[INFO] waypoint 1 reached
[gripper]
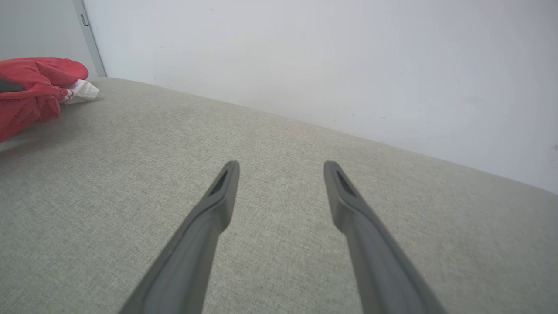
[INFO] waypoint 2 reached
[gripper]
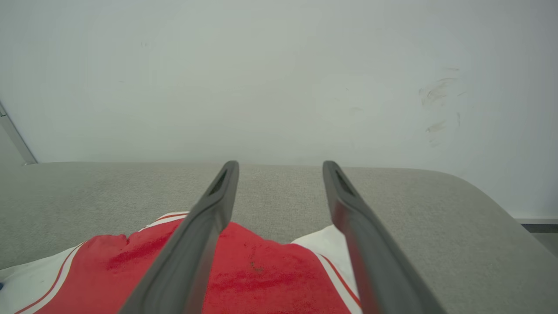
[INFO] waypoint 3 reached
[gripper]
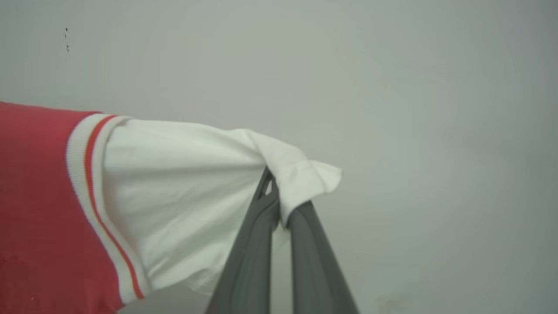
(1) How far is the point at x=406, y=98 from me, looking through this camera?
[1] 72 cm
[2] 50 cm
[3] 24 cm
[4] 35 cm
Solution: 4
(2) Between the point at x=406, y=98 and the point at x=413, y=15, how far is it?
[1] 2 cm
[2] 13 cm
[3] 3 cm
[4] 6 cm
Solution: 2
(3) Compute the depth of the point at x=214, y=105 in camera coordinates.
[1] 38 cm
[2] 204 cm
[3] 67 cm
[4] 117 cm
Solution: 1
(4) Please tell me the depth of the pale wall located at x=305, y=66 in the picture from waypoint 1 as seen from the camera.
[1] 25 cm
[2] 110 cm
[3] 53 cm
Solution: 3
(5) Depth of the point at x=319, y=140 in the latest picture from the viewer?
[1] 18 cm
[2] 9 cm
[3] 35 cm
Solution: 3
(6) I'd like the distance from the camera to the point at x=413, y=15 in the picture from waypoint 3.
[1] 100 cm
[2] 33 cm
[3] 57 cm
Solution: 2
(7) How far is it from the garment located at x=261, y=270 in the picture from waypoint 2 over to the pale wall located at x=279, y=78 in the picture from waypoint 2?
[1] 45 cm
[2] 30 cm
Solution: 1
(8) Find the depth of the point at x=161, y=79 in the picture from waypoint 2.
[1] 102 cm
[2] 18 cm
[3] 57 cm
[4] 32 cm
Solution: 3
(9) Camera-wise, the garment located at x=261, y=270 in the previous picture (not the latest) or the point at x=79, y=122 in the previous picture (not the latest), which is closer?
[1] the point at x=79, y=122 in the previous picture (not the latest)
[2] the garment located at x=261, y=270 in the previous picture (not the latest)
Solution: 2
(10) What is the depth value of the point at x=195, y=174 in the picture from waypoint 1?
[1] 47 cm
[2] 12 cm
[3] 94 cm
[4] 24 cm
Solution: 4
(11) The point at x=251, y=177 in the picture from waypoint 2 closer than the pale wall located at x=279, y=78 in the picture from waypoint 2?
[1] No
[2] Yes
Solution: 2
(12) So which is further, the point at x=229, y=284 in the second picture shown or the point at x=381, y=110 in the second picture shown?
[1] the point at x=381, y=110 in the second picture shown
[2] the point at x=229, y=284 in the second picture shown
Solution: 1
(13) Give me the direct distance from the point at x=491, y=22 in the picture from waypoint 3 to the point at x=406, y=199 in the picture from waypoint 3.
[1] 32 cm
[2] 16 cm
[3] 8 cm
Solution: 1
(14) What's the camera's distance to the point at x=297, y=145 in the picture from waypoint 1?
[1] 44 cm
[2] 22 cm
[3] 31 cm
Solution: 3
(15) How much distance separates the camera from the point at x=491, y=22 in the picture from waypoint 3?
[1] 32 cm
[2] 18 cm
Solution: 1
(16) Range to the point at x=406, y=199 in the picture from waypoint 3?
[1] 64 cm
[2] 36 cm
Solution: 2
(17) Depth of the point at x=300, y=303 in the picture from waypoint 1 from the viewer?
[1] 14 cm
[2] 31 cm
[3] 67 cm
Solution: 1
